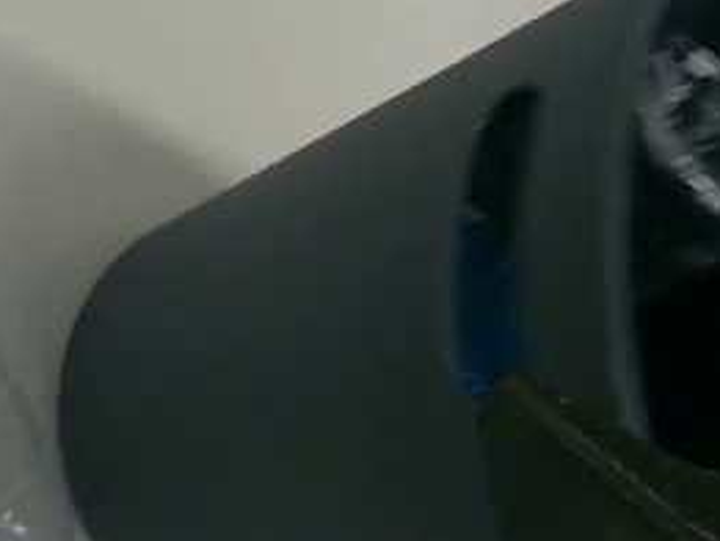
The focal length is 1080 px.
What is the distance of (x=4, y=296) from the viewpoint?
0.35 m

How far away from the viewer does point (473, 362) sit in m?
0.21

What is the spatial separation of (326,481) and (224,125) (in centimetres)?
22.1

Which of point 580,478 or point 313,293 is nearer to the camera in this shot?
point 580,478

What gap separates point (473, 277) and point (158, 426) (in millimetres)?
128

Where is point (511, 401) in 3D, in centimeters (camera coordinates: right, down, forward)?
(1.9, 1.7, 14.3)

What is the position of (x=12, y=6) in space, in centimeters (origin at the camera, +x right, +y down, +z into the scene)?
(-12.5, -9.5, 37.7)

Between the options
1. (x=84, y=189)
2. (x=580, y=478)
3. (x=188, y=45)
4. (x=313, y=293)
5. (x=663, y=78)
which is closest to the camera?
(x=580, y=478)

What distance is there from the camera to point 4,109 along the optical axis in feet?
1.21

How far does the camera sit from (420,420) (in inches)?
8.31

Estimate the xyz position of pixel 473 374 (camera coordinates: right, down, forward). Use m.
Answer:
(0.020, 0.019, 0.204)

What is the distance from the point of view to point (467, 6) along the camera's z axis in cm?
54.0

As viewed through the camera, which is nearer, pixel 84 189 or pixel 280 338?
pixel 280 338

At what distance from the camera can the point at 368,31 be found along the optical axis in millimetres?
492

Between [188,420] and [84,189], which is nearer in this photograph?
[188,420]

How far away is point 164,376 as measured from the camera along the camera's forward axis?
11.92 inches

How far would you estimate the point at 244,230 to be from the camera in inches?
11.54

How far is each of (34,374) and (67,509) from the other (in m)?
0.05

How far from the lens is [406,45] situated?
19.93 inches

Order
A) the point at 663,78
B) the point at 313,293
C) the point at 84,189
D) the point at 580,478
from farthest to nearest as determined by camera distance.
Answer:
the point at 84,189 > the point at 663,78 > the point at 313,293 > the point at 580,478

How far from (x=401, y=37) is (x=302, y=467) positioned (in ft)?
0.99

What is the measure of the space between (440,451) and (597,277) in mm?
49
